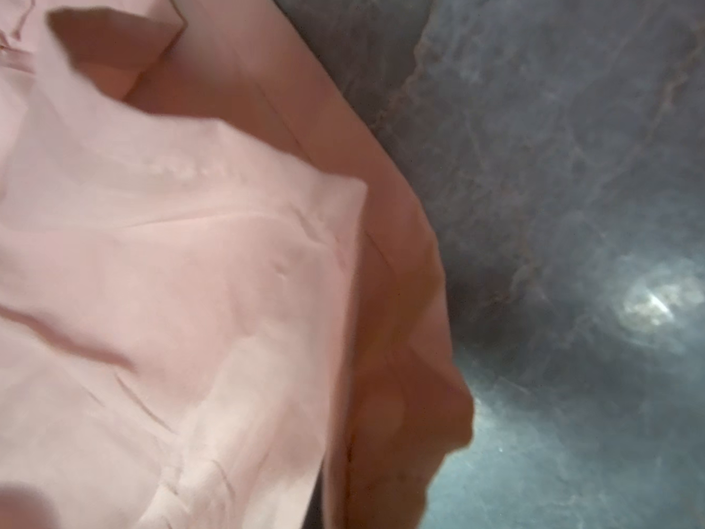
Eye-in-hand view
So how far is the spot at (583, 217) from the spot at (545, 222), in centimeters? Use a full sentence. The real-world distance between the spot at (583, 217) and the spot at (545, 222) is approximately 0.9 cm.
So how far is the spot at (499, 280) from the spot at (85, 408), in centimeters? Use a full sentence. The real-world distance between the spot at (499, 280) and the spot at (85, 408) is approximately 19.4 cm.
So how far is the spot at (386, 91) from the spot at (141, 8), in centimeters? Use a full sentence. The real-world distance between the spot at (386, 91) and the spot at (141, 8) is approximately 9.1 cm.
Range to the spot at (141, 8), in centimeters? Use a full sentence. The estimated depth of the spot at (141, 8) from the camera is 11.8 cm.
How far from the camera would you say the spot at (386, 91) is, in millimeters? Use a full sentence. Measured from the camera, the spot at (386, 91) is 102 mm away.
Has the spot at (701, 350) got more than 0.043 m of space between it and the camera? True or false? True.
